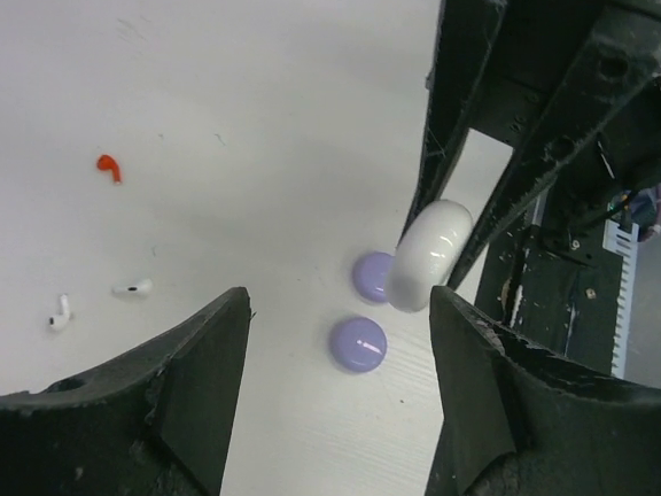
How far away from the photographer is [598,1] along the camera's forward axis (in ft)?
0.41

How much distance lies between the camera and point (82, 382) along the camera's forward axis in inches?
3.00

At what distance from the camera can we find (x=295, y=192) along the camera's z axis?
46.3 cm

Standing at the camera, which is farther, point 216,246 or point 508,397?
point 216,246

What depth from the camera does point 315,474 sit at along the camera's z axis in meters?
0.38

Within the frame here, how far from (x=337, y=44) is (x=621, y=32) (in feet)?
1.53

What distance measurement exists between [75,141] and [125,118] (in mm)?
53

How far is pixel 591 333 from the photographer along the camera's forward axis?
17.92 inches

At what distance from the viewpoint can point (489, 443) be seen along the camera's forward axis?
8.7cm

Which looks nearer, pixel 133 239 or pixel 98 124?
pixel 133 239

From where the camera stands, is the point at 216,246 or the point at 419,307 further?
the point at 216,246

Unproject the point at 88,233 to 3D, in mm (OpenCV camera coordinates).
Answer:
(-222, -13, 416)

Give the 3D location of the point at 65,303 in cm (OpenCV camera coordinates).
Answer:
(-22.7, 4.8, 39.0)

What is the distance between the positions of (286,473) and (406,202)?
28.4 centimetres

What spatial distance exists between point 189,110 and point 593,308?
0.48m

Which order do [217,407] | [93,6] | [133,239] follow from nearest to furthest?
1. [217,407]
2. [133,239]
3. [93,6]

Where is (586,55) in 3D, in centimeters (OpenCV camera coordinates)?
(7.6, -5.7, 12.8)

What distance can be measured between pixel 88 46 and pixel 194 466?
0.53 metres

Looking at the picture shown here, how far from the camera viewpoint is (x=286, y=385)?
0.40 meters

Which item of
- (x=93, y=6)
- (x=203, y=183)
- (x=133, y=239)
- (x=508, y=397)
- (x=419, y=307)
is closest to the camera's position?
(x=508, y=397)

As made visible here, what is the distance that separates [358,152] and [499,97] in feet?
1.02

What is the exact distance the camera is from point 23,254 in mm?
401

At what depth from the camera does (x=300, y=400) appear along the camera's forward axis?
396 mm
